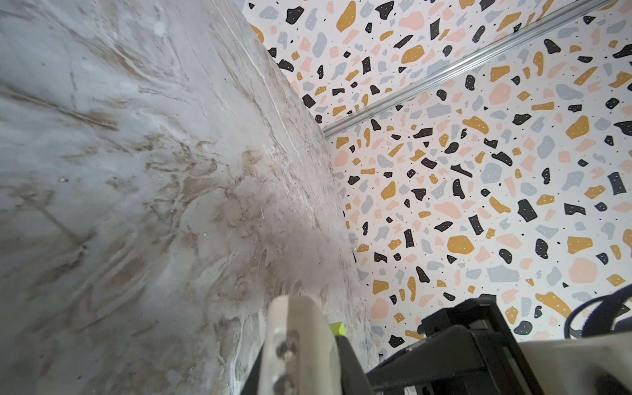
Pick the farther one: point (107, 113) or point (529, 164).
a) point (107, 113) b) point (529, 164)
b) point (529, 164)
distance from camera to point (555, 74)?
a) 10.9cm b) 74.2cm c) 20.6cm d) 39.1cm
b) 74.2cm
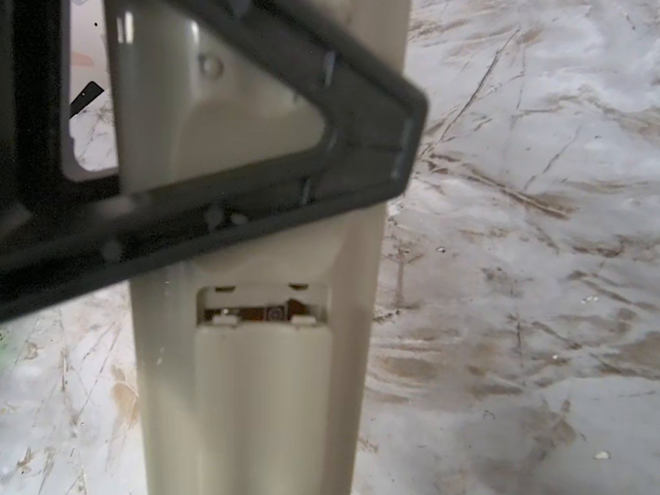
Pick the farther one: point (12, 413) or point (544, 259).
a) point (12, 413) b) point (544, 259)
a) point (12, 413)
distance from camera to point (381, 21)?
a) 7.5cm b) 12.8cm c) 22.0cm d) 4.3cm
a) 7.5cm
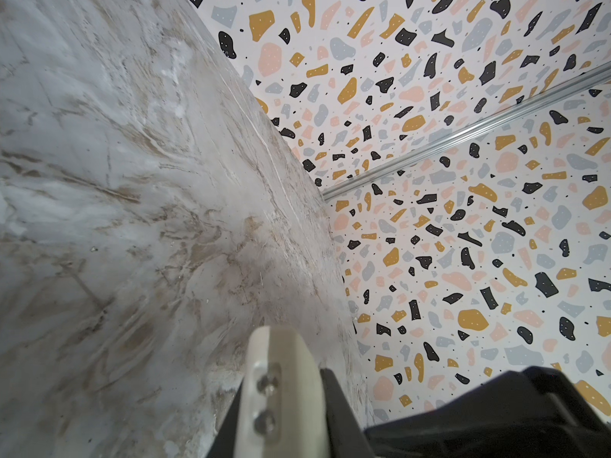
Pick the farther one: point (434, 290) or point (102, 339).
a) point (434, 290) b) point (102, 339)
a) point (434, 290)
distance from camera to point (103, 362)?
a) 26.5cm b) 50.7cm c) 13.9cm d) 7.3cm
c) 13.9cm
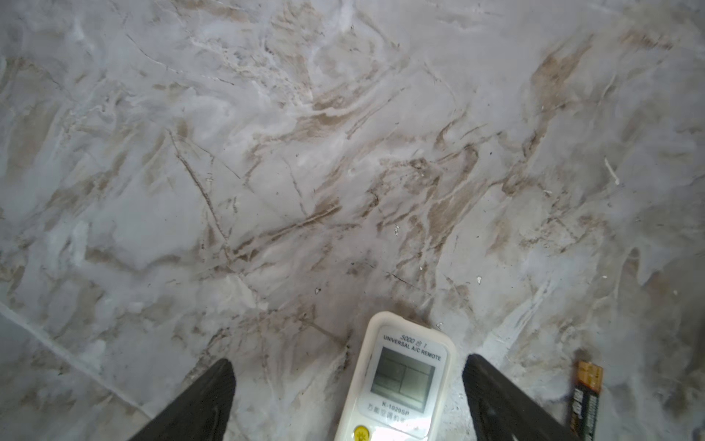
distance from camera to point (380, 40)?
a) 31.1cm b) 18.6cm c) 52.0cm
b) 18.6cm
